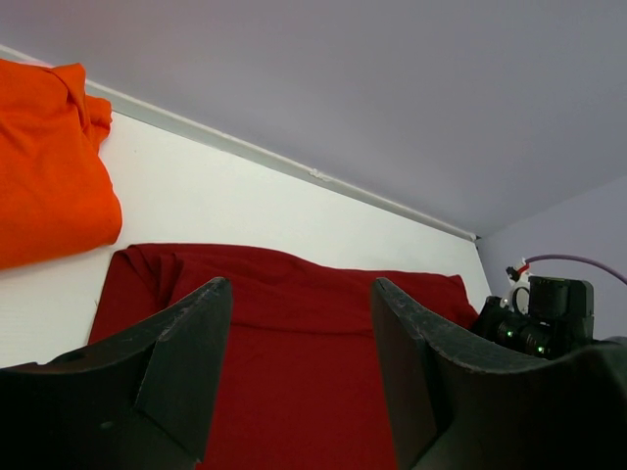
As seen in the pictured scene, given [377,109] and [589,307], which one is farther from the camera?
[377,109]

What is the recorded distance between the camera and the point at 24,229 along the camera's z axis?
309 millimetres

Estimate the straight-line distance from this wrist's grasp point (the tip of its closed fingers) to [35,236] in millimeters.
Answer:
283

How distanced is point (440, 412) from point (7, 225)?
1.173ft

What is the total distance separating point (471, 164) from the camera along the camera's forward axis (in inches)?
28.17

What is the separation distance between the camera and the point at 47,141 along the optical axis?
334 millimetres

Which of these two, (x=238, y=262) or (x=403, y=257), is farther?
(x=403, y=257)

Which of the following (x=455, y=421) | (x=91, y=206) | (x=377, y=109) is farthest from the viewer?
(x=377, y=109)

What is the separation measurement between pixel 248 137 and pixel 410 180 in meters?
0.33

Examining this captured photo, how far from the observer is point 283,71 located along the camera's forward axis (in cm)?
49.7

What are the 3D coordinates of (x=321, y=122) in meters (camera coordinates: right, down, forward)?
(0.008, -0.180, 0.587)

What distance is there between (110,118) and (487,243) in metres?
0.90

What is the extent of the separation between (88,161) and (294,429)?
34.9 cm

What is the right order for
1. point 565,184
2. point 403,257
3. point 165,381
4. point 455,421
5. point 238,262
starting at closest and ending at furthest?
point 455,421 → point 165,381 → point 238,262 → point 403,257 → point 565,184

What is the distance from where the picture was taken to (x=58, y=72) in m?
0.34

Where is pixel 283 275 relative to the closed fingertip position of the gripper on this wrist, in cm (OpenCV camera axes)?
(-3.6, 2.9, 34.8)

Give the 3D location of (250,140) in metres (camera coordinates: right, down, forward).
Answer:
(-0.104, -0.158, 0.605)

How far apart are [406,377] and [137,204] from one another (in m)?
0.41

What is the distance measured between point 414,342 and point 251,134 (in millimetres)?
556

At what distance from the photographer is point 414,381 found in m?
0.08

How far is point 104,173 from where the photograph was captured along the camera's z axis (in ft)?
1.19

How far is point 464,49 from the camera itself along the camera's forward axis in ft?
1.60

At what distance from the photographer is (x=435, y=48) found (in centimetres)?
48.4

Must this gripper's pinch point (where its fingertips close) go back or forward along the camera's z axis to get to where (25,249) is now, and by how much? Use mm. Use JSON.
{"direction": "forward", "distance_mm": 165}

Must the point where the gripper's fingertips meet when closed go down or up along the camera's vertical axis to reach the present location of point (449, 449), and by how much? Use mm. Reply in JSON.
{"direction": "down", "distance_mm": 21}

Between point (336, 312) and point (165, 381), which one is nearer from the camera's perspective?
point (165, 381)

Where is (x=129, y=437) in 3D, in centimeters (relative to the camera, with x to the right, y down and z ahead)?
(-3.4, 3.6, 6.9)
